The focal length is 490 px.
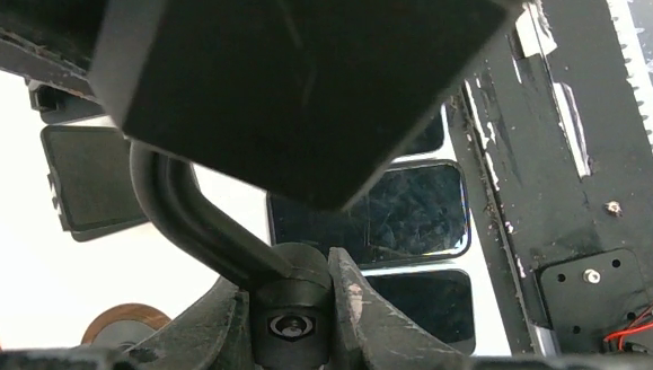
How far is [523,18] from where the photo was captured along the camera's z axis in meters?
0.376

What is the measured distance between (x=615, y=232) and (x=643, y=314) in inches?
2.44

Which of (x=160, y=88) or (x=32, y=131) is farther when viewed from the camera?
(x=32, y=131)

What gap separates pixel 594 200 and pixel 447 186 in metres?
0.109

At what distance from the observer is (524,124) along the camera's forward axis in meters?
0.376

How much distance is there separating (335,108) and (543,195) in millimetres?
347

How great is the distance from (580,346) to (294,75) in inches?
15.12

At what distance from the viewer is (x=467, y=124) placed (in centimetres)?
37.9

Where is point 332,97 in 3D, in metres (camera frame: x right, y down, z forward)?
(0.001, -0.012, 0.065)

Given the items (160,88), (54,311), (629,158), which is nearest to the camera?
(160,88)

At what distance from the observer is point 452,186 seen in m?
0.371

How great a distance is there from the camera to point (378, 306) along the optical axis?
0.099 metres

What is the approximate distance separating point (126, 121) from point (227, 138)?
14 mm

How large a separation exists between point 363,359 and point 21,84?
1.422ft

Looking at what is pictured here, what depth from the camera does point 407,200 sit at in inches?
14.65

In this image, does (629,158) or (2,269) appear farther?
(2,269)

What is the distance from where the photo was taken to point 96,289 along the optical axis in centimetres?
39.4

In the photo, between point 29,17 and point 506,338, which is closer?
point 29,17

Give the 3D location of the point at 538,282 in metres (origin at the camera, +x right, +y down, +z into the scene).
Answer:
(0.159, 0.074, 0.373)

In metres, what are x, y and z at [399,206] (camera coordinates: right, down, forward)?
(0.055, 0.017, 0.372)

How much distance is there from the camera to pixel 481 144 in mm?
378

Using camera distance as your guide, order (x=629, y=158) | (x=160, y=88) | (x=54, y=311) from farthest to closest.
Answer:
(x=54, y=311), (x=629, y=158), (x=160, y=88)

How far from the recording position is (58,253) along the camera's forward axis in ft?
1.299
